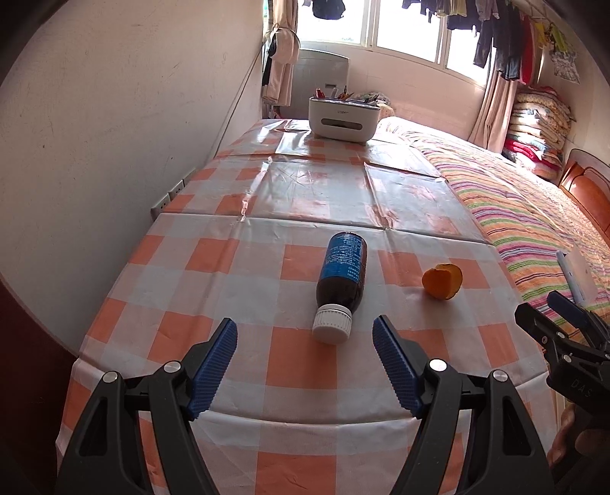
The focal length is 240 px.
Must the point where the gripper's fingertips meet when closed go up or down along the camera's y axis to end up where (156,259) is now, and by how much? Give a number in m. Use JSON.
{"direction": "up", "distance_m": 0.033}

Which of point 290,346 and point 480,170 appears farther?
point 480,170

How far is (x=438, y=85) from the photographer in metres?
1.693

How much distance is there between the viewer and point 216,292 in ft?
0.741

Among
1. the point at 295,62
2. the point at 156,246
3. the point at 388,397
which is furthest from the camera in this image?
the point at 295,62

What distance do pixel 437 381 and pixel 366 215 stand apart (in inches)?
11.89

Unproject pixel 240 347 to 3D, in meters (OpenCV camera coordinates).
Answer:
(-0.055, 0.076, 0.186)

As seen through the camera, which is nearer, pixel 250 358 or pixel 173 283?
pixel 250 358

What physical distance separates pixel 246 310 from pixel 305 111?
6.366 feet

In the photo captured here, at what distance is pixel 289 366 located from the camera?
0.178 metres

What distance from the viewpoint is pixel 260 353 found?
0.604 ft

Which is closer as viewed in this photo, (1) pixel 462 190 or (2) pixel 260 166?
(2) pixel 260 166

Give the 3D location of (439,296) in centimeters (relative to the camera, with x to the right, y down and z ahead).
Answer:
(14.8, 4.1, 22.5)

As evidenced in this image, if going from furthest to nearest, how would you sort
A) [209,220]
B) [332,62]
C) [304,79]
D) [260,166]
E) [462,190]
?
[304,79] → [332,62] → [462,190] → [260,166] → [209,220]

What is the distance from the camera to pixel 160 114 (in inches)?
17.55

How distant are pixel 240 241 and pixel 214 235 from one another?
0.039 meters

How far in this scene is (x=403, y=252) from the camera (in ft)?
0.945

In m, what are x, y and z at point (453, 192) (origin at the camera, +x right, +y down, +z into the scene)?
(0.341, -0.153, 0.445)

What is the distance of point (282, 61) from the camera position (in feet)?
3.426

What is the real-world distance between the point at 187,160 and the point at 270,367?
710mm

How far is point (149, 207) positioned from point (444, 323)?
0.664 metres

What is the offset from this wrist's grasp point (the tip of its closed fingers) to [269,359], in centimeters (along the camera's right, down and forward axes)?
(-2.9, 4.9, 5.0)

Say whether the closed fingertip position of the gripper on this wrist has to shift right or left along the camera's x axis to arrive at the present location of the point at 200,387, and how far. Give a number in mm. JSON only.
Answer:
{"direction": "left", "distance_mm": 38}

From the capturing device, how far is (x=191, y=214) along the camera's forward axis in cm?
31.9

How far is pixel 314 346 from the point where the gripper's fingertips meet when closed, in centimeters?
7.5

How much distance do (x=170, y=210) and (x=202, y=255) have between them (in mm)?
133

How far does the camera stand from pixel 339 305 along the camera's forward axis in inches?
7.23
